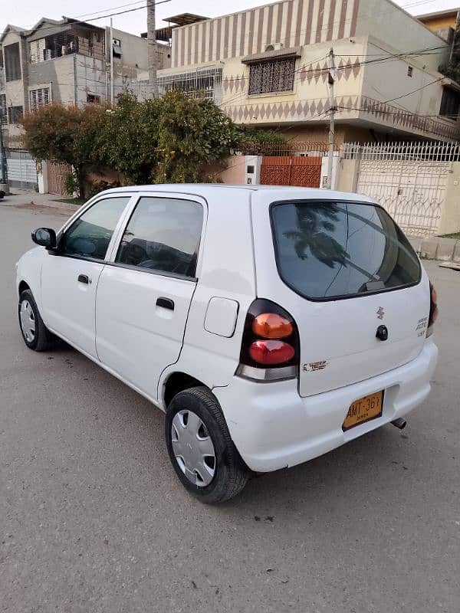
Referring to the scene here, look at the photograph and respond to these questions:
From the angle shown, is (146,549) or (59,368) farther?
(59,368)

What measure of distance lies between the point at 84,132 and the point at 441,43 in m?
19.4

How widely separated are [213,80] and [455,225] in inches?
648

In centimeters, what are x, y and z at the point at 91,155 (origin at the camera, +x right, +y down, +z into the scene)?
(-578, -630, 1934)

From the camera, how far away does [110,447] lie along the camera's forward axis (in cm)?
305

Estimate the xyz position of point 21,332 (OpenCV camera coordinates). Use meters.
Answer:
(-2.23, 0.28, 4.97)

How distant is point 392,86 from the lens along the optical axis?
20500 mm

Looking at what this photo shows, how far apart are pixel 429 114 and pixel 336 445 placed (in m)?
26.2

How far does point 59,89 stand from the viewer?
30516mm

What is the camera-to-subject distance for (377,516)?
2.49 meters

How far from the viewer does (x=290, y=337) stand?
215 centimetres

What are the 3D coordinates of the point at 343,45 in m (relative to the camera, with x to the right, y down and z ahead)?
(4.67, -10.77, 19.09)

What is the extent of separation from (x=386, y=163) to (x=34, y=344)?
12782 millimetres

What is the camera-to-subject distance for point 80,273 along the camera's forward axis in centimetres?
348

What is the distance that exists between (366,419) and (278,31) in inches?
938

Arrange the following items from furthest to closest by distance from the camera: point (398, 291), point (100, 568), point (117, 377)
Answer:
1. point (117, 377)
2. point (398, 291)
3. point (100, 568)

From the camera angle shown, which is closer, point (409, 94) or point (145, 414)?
point (145, 414)

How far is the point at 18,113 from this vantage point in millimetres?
33906

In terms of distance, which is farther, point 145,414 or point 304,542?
point 145,414

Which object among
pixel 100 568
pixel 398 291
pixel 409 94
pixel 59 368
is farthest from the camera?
pixel 409 94

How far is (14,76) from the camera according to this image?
33875 millimetres

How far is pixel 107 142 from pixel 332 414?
18272 mm

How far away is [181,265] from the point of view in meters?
2.63
